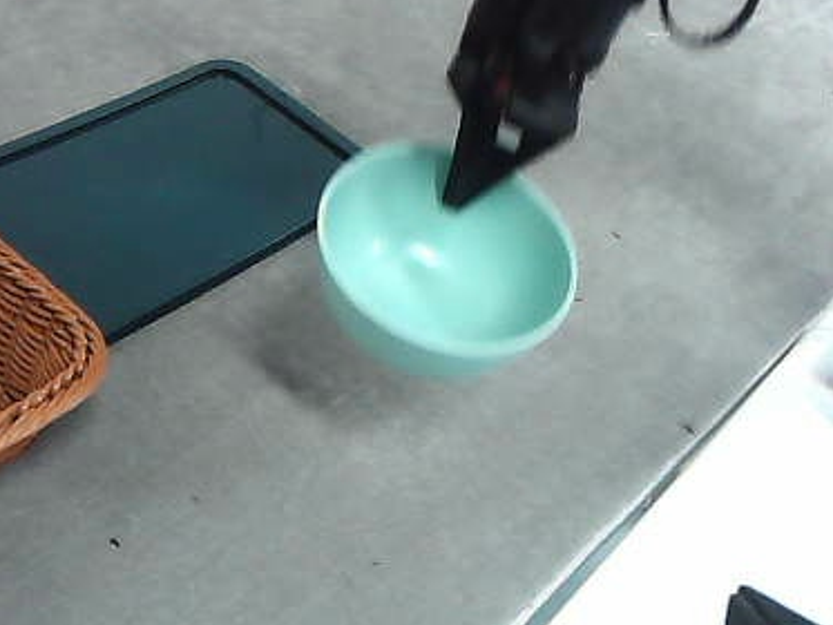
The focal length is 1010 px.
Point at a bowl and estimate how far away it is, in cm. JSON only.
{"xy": [443, 291], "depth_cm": 53.9}
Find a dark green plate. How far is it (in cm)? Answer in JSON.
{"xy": [146, 197], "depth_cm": 61.8}
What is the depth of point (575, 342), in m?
0.603
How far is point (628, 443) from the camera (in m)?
0.558
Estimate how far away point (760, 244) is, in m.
0.694
